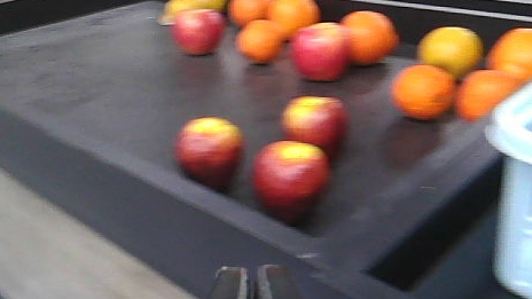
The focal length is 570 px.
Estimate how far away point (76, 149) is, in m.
0.62
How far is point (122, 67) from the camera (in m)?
1.08
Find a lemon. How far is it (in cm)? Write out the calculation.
Location: (452, 48)
Edges: (426, 37), (478, 60)
Size in pixels = √((478 - 426)² + (60 - 37)²) = 57 px
Actual size ≈ 8.6 cm
Depth = focal length × actual size / size in pixels = 570 × 8.6 / 57 = 86.0 cm
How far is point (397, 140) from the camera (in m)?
0.74
